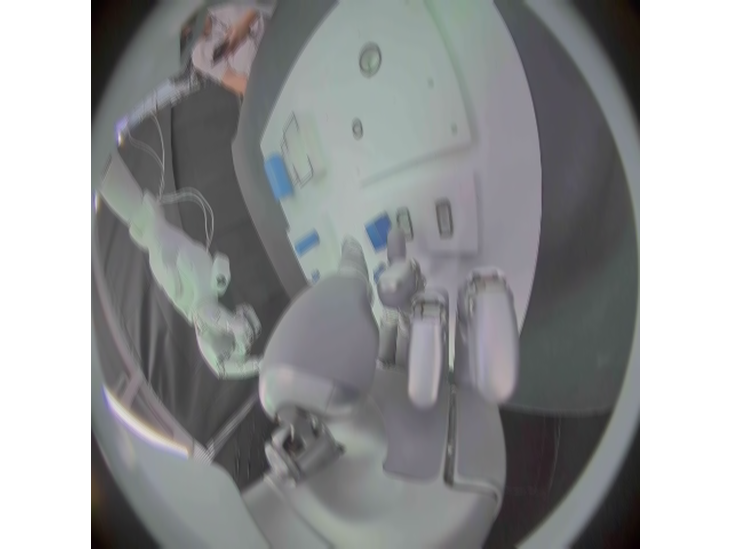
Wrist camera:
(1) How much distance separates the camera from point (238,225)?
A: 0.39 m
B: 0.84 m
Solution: B: 0.84 m
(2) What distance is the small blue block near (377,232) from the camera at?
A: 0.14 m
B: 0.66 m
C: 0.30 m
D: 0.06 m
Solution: A: 0.14 m
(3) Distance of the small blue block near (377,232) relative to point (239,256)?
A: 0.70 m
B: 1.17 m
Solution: B: 1.17 m
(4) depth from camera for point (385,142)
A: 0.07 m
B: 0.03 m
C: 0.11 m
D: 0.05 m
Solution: C: 0.11 m
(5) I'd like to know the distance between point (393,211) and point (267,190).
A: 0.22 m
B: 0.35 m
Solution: B: 0.35 m
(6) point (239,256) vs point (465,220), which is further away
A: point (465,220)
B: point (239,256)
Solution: B: point (239,256)
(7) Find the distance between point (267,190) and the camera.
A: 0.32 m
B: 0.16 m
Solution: A: 0.32 m
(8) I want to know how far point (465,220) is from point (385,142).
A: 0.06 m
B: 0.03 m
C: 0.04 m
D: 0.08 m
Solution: D: 0.08 m
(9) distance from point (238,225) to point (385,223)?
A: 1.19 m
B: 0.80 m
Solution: A: 1.19 m
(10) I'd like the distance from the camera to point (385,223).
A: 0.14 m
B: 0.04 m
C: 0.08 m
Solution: A: 0.14 m
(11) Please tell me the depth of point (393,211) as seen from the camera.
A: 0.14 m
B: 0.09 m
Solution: A: 0.14 m
